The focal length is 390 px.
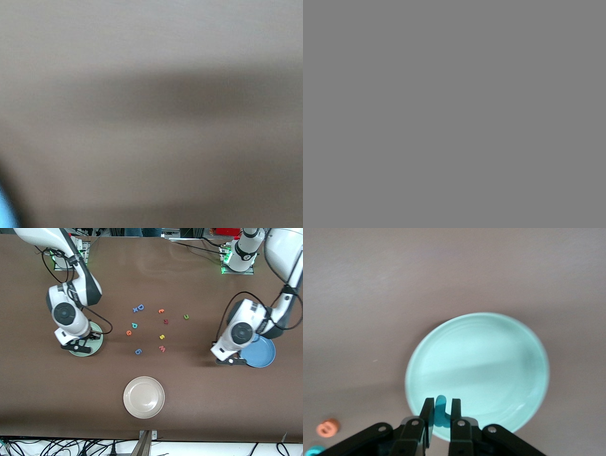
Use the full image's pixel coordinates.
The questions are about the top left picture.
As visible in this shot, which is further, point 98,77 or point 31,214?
point 31,214

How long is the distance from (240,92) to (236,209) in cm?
7.2

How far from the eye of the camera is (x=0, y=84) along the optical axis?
23.8cm

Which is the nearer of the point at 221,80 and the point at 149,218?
the point at 221,80

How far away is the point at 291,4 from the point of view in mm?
213

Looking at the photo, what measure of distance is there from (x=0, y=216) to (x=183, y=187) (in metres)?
0.115

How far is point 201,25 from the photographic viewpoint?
0.721ft

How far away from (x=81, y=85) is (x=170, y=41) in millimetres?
58

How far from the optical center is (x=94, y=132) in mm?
238

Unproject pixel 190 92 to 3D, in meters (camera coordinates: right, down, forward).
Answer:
(0.022, -0.012, 0.228)

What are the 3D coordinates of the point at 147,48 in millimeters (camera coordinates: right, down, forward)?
(-2, -37, 225)

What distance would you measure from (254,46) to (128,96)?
0.076 metres

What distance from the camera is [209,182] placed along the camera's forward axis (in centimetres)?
23.8

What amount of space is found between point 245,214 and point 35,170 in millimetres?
136

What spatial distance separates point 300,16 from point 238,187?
10.1 cm

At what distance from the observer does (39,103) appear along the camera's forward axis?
238mm

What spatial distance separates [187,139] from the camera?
0.234 meters

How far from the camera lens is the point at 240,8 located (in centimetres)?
21.6

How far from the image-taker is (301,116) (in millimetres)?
224

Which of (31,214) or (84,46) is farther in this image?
(31,214)

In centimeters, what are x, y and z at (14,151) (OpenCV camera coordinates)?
(-8.9, 2.4, 24.6)
